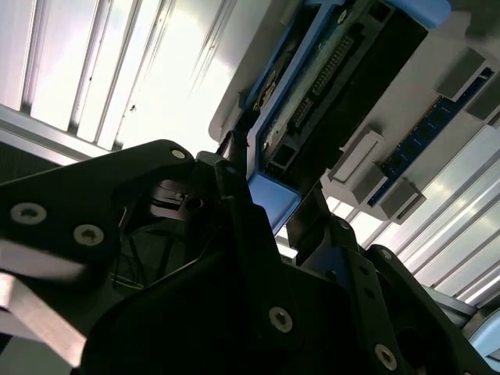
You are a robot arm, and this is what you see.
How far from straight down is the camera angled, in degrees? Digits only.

31

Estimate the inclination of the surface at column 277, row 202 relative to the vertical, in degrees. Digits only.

85

